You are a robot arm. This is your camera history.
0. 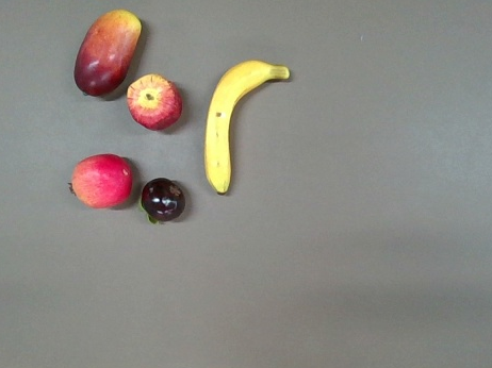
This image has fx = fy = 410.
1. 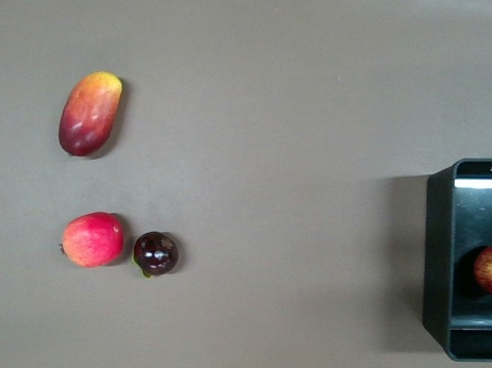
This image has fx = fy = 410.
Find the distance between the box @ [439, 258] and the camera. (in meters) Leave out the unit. 0.523
